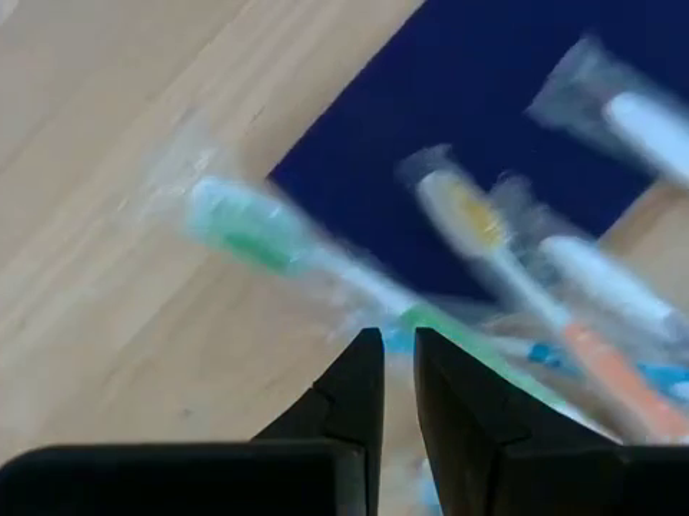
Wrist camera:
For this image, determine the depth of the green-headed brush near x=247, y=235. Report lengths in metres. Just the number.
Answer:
0.154
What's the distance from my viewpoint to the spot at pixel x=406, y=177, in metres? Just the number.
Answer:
0.150
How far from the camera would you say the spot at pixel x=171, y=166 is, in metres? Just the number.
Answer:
0.151
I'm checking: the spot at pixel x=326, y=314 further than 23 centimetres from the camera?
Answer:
Nope.
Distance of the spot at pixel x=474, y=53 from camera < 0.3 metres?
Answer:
Yep.
